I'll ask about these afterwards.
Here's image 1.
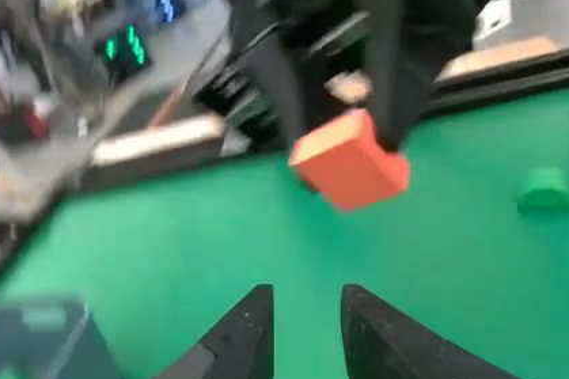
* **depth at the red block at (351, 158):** 15.6 centimeters
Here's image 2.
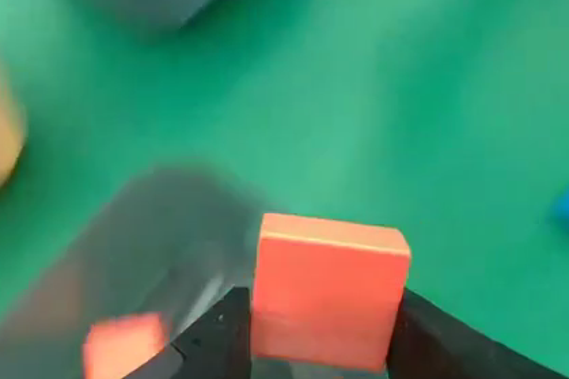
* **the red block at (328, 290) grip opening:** 3.0 centimeters
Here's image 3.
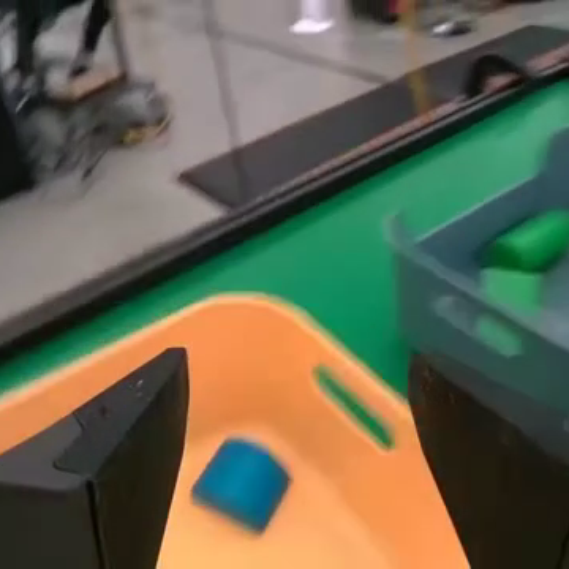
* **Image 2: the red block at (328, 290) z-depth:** 9.0 centimeters
